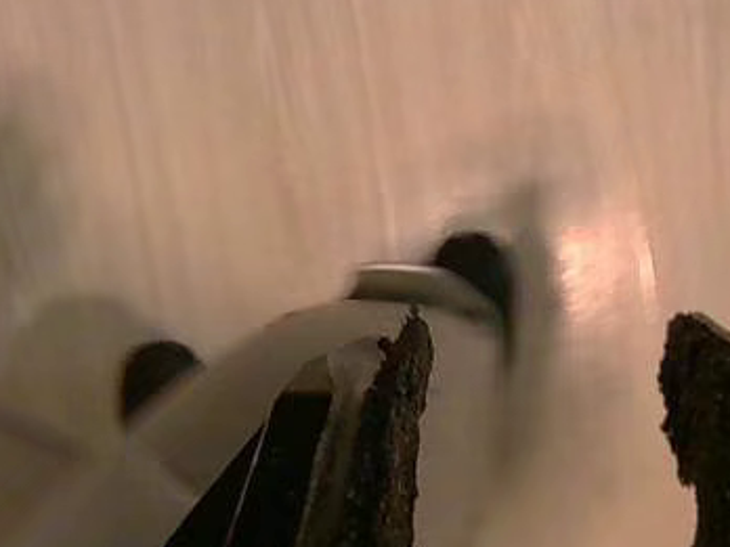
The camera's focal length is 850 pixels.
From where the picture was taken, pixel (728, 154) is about 23.3 inches away.
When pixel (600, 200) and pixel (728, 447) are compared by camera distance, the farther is pixel (600, 200).
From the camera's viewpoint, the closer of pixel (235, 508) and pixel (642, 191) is pixel (235, 508).
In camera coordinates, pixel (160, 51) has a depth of 26.5 inches.
